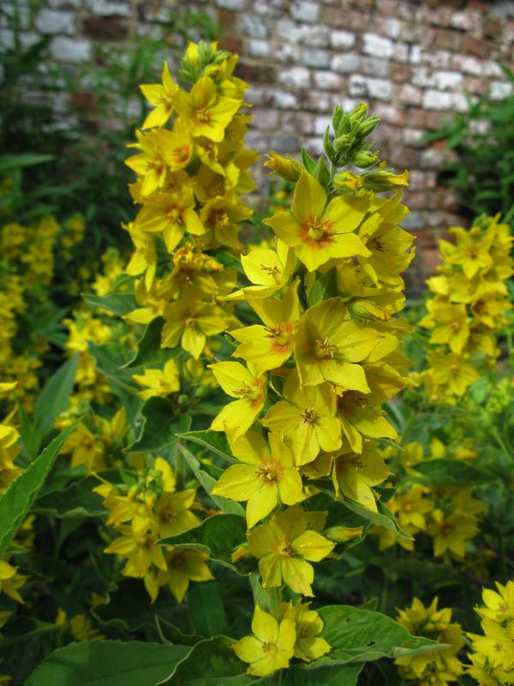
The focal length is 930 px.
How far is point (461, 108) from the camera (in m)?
4.89
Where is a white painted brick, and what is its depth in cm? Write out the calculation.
Location: (370, 87)
Edge pixels: (349, 82), (391, 92)
Span in pixels = sqrt((391 - 349)^2 + (92 - 82)^2) = 43 px
Real span: about 21.0 cm
Distance = focal length * real span / span in pixels = 930 * 21.0 / 43 = 454.2 cm
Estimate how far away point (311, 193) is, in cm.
122.2
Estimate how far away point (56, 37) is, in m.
3.70
